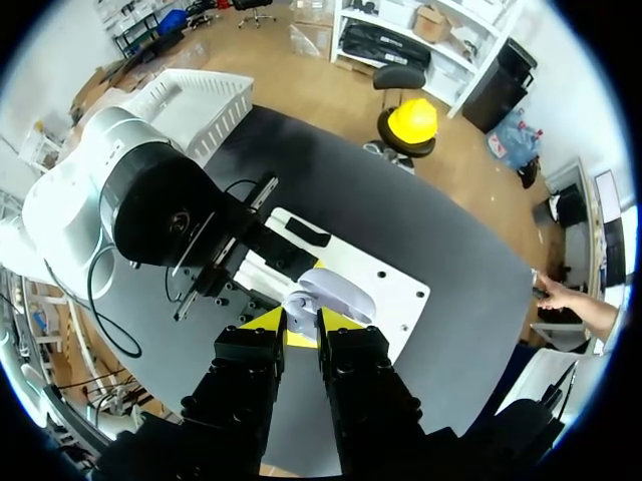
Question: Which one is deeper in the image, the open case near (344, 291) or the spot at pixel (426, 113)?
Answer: spot at pixel (426, 113)

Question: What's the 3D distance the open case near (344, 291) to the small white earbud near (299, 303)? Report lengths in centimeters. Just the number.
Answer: 2.5

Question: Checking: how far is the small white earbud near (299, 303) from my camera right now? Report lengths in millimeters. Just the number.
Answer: 111

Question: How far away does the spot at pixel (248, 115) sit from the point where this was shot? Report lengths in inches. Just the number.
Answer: 15.5

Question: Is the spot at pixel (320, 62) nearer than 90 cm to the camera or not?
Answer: no

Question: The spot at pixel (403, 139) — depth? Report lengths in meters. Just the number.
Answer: 0.844

